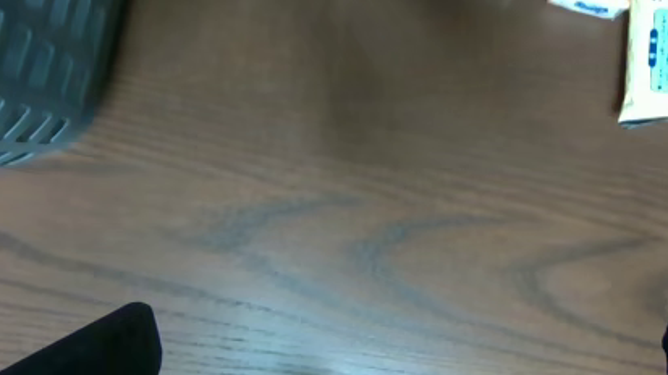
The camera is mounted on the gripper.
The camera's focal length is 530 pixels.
1. how far is the surface at (170,252) from the surface at (264,12) in real life
Answer in centimetres.
Looks like 17.1 cm.
2. Between the surface at (631,193) and the surface at (327,330), what's the distance? Answer in centimetres.
Best guess: 23.1 cm.
3. Tell me how far into the scene the surface at (631,193) sits, measured from the camera. Answer in centimetres.
I'd say 34.8 cm.
4. The surface at (371,126) from the surface at (114,23), distance? Answer in centimetres.
They're about 17.2 cm apart.
5. Where along the depth axis is the surface at (327,330), counting from the camera? Answer in centimetres.
That's 34.9 cm.
